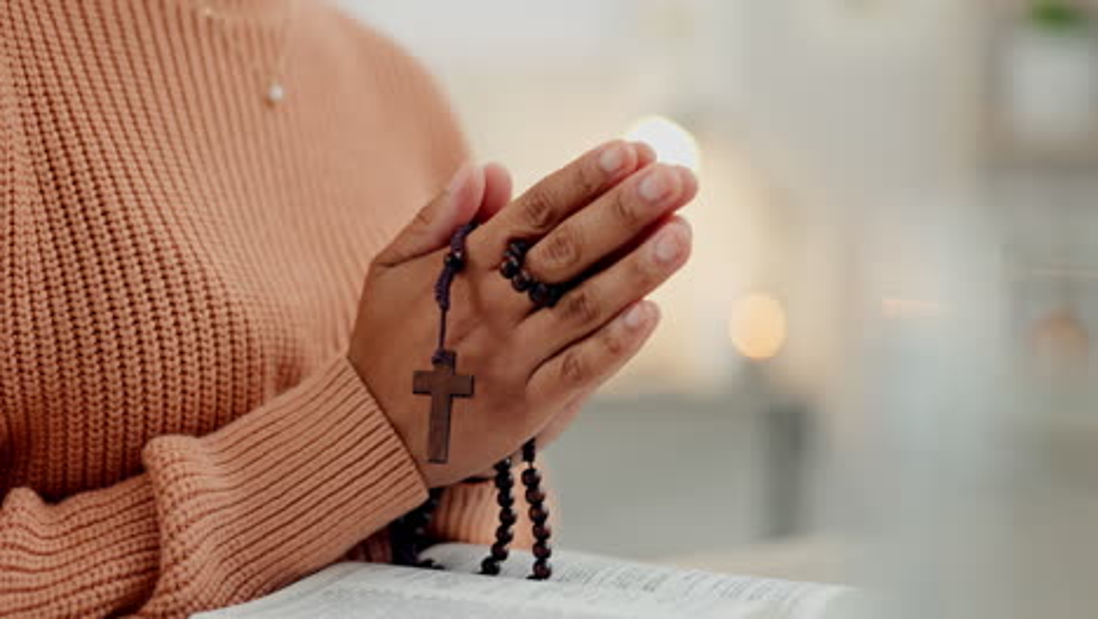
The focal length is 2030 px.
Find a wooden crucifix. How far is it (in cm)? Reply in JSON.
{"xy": [442, 402], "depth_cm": 93.3}
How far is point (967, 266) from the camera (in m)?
0.550
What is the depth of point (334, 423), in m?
0.972
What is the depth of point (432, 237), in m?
0.939
